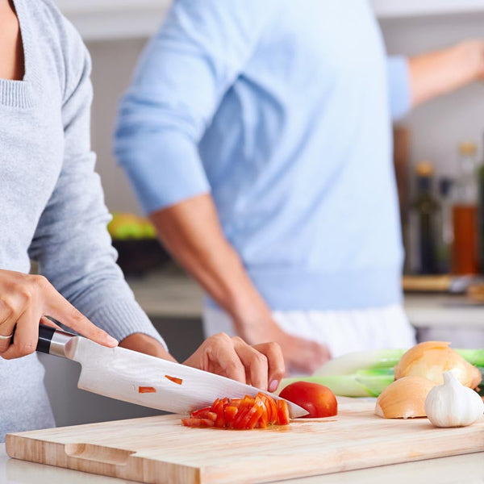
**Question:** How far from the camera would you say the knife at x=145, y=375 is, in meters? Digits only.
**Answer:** 1.35

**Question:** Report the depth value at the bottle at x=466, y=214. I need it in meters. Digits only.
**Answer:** 2.88

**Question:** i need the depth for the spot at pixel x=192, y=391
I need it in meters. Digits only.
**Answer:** 1.37

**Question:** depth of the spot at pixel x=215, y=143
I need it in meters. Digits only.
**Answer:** 2.12

